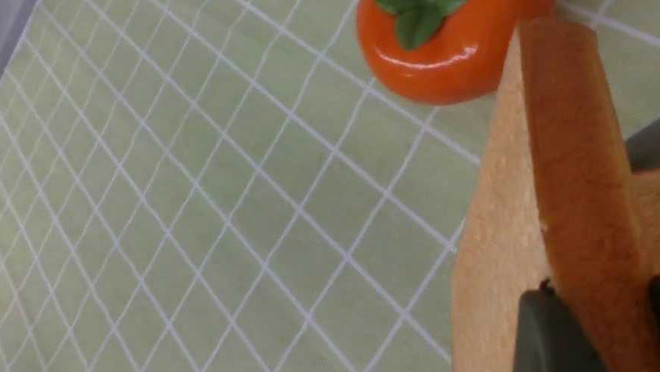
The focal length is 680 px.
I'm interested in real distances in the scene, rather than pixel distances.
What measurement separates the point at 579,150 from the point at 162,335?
14.65 inches

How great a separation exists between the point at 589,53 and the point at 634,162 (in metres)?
0.11

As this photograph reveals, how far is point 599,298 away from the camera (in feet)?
0.38

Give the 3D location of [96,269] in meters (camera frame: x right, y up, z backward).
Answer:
(-0.183, -0.065, -0.538)

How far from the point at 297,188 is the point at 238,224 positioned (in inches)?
2.09

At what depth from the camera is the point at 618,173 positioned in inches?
5.41

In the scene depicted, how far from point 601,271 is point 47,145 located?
0.63 metres

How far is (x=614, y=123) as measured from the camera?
0.491 feet

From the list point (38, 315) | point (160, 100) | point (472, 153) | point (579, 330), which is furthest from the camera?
point (38, 315)

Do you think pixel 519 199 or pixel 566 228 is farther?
pixel 519 199

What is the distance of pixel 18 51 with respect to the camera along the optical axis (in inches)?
30.31

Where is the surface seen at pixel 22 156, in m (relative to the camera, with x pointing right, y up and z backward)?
(-0.310, 0.030, -0.690)

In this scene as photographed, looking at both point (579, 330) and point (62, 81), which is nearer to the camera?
point (579, 330)

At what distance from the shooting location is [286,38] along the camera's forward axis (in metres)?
0.45

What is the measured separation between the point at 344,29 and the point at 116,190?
0.24 meters

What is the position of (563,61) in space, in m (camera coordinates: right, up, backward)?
(0.056, 0.030, -0.163)

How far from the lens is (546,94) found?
155 millimetres

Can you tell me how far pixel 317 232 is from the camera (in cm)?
38.8

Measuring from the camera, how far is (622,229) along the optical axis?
4.99 inches

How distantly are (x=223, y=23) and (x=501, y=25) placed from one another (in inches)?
10.87

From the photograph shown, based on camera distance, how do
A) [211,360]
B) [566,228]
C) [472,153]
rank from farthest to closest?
[211,360], [472,153], [566,228]

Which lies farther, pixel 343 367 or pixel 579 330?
pixel 343 367

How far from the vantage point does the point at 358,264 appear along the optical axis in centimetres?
36.2
